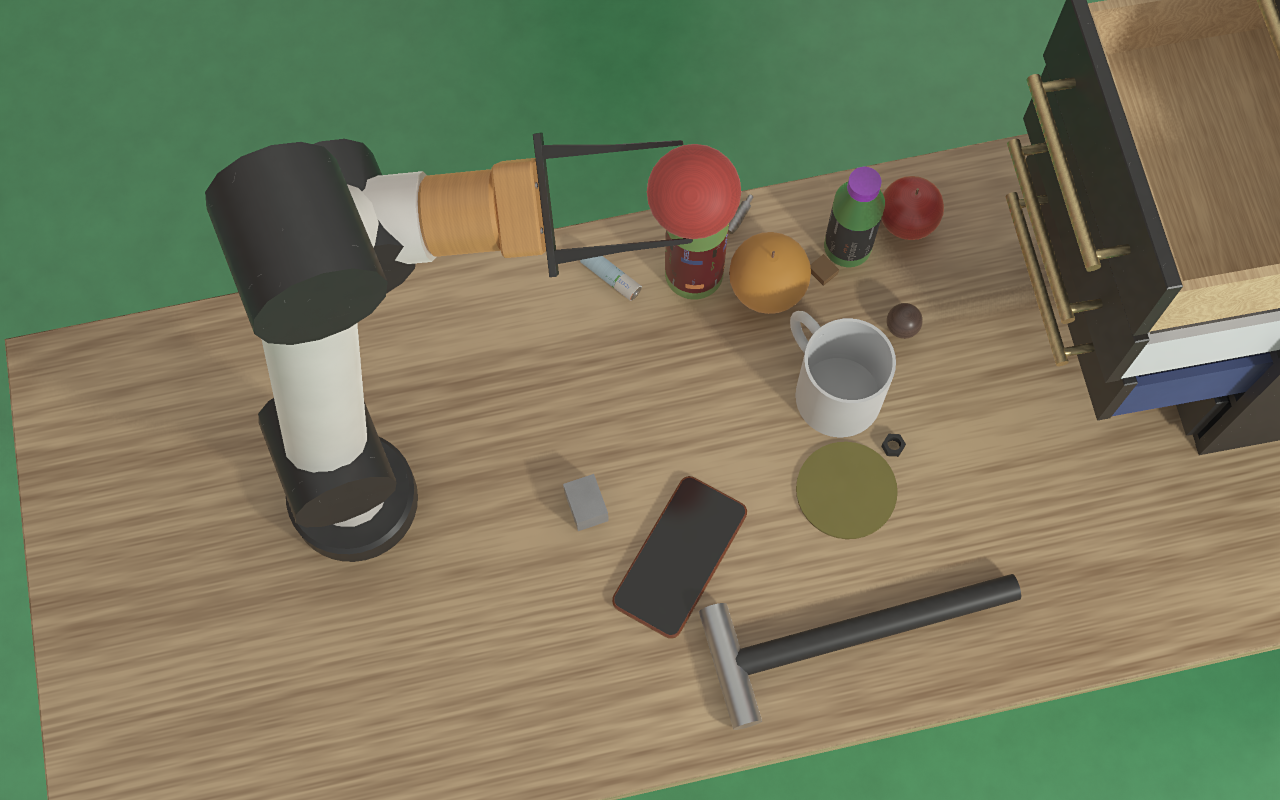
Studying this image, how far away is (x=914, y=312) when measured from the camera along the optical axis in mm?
1562

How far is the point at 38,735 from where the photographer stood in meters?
2.214

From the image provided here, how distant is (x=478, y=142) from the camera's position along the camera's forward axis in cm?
253.1

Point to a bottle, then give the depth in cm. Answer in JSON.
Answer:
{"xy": [855, 218], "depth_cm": 152.2}

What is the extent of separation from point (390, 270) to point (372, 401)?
0.331 meters

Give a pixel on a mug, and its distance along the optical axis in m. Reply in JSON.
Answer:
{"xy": [842, 373], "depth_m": 1.571}

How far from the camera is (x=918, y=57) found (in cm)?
258.2

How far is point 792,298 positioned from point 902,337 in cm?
11.5

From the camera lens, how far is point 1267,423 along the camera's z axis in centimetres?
148.5

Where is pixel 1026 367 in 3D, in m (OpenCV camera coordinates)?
(0.374, -0.031, 1.577)

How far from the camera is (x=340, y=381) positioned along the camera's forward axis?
1.195 meters

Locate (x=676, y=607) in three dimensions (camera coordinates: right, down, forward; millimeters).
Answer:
(33, 189, 1487)

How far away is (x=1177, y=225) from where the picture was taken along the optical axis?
1272mm

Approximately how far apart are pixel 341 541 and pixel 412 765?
0.692 feet

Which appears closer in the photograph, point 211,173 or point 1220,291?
point 1220,291

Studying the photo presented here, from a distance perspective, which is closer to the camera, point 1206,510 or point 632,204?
point 1206,510

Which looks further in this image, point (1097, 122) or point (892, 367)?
point (892, 367)

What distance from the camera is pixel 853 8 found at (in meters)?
2.614

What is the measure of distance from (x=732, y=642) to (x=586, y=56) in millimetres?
1369
